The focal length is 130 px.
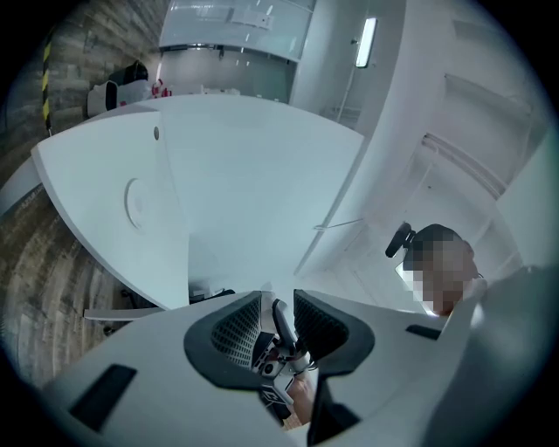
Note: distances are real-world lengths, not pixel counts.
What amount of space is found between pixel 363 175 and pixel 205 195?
58.70 inches

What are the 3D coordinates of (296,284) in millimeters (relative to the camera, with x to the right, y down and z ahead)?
(320, 1217, 2490)

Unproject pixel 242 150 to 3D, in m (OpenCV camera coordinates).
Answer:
(-0.224, -0.431, 0.698)

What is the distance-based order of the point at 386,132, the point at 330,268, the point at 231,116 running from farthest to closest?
the point at 330,268, the point at 386,132, the point at 231,116

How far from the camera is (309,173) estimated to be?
1.01 metres

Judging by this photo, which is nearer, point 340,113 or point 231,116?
point 231,116

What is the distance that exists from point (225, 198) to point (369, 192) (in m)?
1.72

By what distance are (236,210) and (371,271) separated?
2.64 m

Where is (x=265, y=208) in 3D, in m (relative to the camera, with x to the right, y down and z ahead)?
(-0.129, -0.129, 1.080)

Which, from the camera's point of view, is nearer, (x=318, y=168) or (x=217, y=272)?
(x=318, y=168)

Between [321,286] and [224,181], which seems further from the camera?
[321,286]

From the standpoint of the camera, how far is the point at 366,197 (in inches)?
62.05

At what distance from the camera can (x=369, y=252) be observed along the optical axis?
2190 mm

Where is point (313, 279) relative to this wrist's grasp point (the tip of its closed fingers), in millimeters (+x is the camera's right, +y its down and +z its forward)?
(693, 1159, 2553)

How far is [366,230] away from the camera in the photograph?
2.19 meters

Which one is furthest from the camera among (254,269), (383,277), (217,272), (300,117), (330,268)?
(330,268)

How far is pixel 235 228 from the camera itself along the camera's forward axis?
1094 mm

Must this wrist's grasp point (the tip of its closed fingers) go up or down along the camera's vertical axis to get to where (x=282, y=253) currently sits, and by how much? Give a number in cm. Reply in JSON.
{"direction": "down", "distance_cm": 35.2}

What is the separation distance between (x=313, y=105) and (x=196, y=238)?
3.16 meters

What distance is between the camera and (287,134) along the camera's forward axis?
0.73 m

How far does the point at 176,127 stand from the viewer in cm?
46.0

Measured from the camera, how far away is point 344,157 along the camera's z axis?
1.03 meters

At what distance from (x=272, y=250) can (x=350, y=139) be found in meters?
1.41

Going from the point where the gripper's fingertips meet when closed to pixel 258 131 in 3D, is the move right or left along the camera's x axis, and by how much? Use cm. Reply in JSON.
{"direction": "left", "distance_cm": 13.1}

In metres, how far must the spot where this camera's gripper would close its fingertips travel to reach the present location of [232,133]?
0.79

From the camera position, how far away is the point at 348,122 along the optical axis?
6.138 ft

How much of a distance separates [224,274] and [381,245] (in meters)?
2.56
